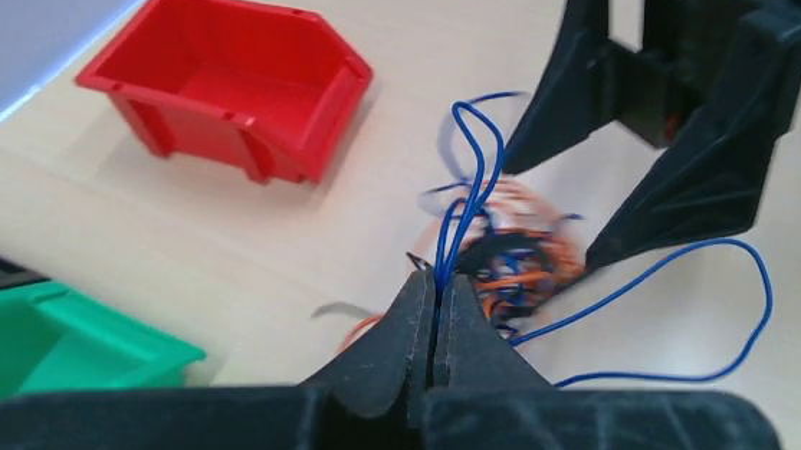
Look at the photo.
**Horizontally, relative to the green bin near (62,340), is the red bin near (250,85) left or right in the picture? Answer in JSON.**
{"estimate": "right"}

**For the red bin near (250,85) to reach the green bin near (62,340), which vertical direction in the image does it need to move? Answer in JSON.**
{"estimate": "down"}

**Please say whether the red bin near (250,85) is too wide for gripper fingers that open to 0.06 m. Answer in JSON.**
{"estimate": true}

